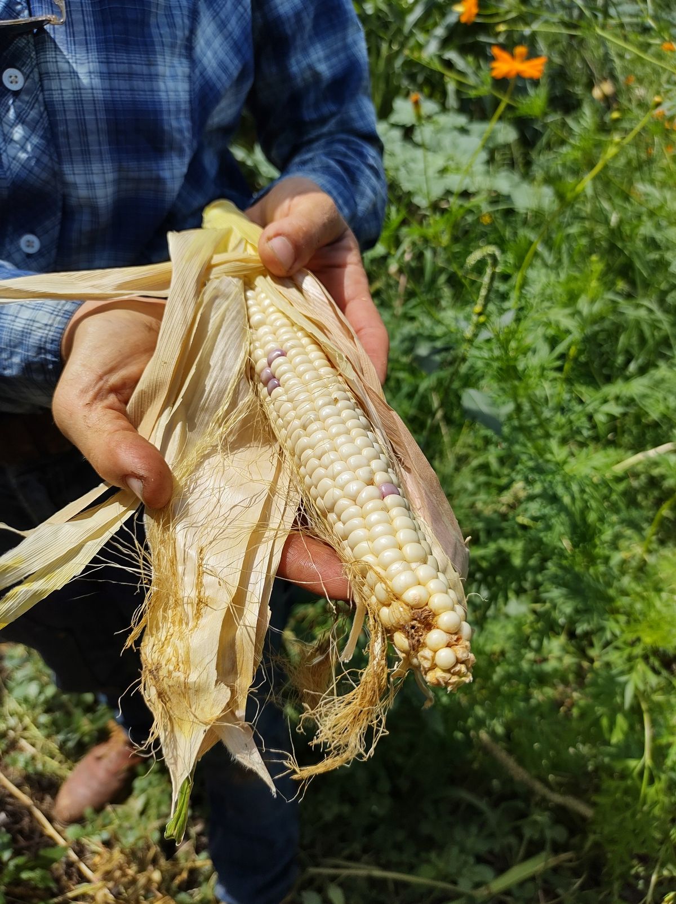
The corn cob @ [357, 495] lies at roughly 14.3 inches from the camera.
